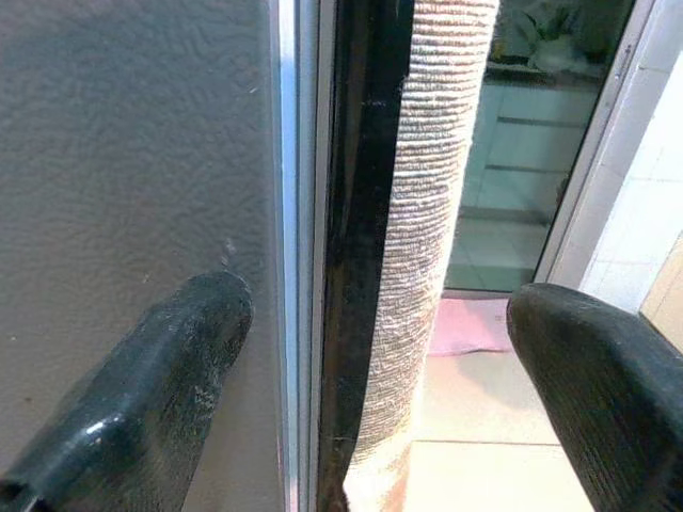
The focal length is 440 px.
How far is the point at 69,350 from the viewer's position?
11.5cm

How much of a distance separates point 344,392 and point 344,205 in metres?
0.051

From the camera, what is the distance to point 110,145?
87 millimetres

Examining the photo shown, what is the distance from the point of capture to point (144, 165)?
90 mm

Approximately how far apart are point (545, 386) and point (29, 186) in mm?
114

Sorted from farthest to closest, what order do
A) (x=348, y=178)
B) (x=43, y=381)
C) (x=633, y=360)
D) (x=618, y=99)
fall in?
(x=618, y=99) > (x=43, y=381) > (x=348, y=178) > (x=633, y=360)

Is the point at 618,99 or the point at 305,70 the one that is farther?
the point at 618,99

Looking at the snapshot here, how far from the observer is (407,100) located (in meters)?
0.080

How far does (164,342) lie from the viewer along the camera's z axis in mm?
68

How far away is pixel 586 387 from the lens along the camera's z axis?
0.071m

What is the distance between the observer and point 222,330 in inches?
3.54

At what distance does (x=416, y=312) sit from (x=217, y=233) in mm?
49

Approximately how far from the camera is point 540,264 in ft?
4.601

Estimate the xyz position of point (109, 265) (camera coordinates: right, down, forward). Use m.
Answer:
(-0.054, 0.002, 0.102)

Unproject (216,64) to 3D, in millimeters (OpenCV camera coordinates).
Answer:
(-23, -35, 79)

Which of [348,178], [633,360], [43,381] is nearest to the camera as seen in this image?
[633,360]

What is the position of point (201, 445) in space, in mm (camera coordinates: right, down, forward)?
(-26, 34, 80)

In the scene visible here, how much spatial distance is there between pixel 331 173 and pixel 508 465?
42.07 inches

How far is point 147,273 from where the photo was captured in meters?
0.102

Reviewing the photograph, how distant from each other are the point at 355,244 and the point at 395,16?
0.043 meters

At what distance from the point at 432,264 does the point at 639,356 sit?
0.145ft

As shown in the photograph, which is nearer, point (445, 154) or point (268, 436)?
point (445, 154)
